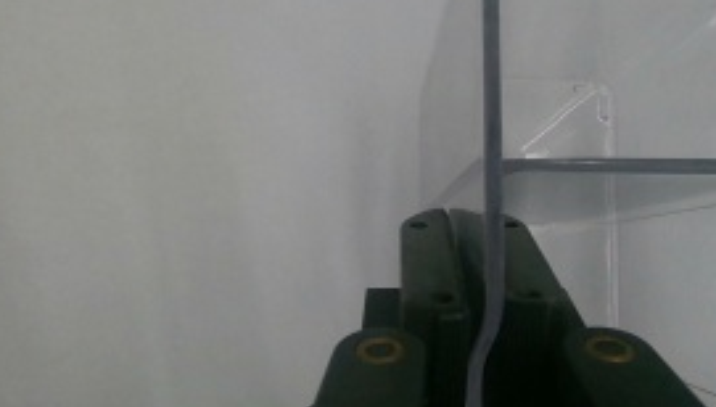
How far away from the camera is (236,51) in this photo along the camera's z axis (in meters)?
0.19

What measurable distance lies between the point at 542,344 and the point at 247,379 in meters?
0.12

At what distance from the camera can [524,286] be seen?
0.07 metres

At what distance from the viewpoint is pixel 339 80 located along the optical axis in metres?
0.20

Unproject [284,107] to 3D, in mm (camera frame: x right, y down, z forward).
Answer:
(-24, -32, 193)

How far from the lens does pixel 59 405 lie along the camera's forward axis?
6.52 inches

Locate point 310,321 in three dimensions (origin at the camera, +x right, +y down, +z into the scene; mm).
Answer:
(-15, 37, 183)

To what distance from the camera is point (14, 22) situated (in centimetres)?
18.0

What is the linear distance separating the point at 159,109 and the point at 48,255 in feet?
0.18

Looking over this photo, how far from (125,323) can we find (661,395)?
153 mm

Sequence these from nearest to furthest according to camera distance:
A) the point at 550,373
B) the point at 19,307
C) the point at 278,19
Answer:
the point at 550,373 → the point at 19,307 → the point at 278,19

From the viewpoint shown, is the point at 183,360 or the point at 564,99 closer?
the point at 183,360

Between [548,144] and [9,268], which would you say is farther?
[548,144]

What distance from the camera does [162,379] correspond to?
6.77 inches

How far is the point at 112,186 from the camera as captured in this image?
0.584ft

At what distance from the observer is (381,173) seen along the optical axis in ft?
0.64

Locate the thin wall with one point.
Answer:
(490,62)

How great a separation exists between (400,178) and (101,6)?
10.9 cm
